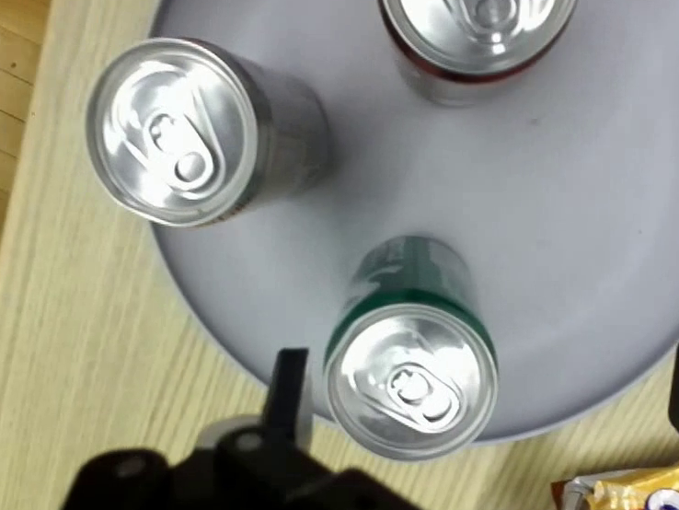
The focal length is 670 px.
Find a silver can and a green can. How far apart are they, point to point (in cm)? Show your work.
Silver can: at (206, 124), depth ~ 19.8 cm
Green can: at (410, 368), depth ~ 21.2 cm
Difference across the image ~ 9.5 cm
Depth difference = 21.2 - 19.8 = 1.4 cm
Total distance = sqrt(difference across the image**2 + depth difference**2) = sqrt(9.5**2 + 1.4**2) = 9.6 cm
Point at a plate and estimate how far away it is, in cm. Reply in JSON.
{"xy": [582, 181], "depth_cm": 29.5}
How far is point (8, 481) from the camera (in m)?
0.356
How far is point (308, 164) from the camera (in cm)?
26.9
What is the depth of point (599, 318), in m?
0.306
